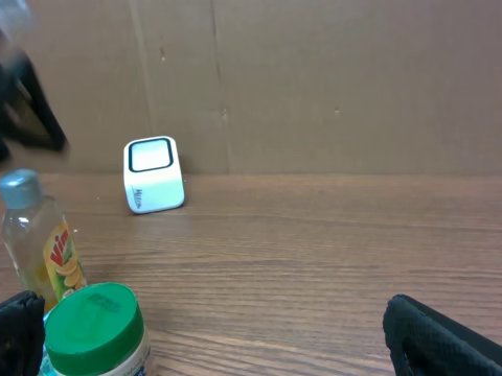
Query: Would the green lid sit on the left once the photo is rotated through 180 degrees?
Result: no
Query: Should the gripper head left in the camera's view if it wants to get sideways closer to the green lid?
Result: yes
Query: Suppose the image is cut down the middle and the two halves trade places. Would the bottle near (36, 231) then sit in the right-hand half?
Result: yes
